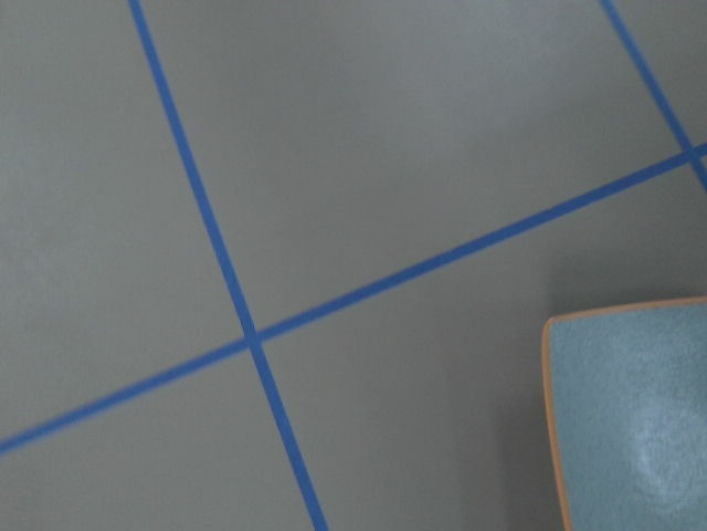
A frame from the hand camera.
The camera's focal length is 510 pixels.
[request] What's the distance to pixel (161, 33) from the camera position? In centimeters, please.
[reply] That's 47.4 cm.
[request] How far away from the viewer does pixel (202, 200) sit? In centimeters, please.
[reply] 44.3 cm or so.
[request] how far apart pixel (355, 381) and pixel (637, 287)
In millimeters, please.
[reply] Around 243 mm.
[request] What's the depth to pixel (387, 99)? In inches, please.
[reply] The depth is 18.0 in.
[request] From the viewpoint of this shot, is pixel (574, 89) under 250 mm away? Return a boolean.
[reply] false
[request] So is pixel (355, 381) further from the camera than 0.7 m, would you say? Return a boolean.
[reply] false
